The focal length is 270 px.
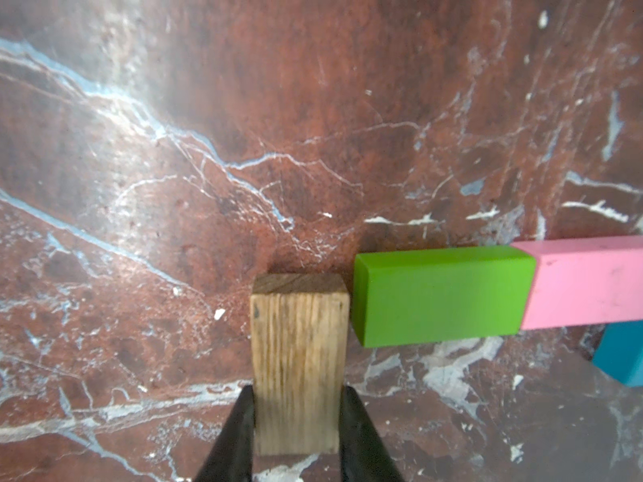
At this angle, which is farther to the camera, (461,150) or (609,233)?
(609,233)

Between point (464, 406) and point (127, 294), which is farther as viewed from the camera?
point (464, 406)

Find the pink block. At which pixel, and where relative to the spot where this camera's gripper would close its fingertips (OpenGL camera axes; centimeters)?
(604,284), offset (11.2, 3.6, -1.5)

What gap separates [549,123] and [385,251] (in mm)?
69

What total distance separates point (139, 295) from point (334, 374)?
73 millimetres

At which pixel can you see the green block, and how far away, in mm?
[442,296], 98 mm

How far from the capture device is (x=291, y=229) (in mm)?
96

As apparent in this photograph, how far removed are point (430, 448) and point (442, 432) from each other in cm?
1.1

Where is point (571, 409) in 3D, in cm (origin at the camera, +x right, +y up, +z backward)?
(13.1, -8.3, -15.6)

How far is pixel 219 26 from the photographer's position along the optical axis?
0.074m

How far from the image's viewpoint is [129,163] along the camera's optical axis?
0.079m

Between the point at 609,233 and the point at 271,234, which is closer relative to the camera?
the point at 271,234

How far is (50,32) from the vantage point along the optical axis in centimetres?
6.6

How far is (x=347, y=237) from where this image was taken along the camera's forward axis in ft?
0.331

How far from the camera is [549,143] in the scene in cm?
10.5

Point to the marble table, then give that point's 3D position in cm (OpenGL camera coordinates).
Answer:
(169,166), at (-4.8, 2.2, -8.2)

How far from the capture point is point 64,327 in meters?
0.090

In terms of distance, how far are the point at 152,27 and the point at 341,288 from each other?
87 mm

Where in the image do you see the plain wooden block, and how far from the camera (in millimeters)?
[297,362], 83 millimeters

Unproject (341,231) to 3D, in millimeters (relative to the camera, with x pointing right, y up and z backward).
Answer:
(7, 3, -100)

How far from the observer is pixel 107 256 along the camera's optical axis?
0.086 m
